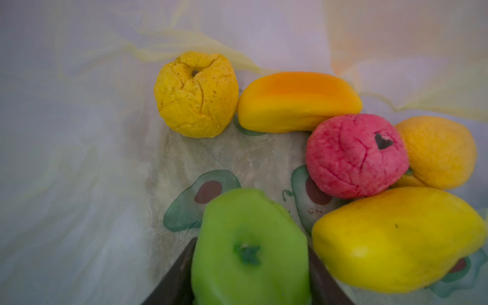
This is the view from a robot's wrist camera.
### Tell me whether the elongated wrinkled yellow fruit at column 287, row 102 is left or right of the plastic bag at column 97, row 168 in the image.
Right.

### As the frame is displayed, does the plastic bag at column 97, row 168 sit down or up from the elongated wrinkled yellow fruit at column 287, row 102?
Down.

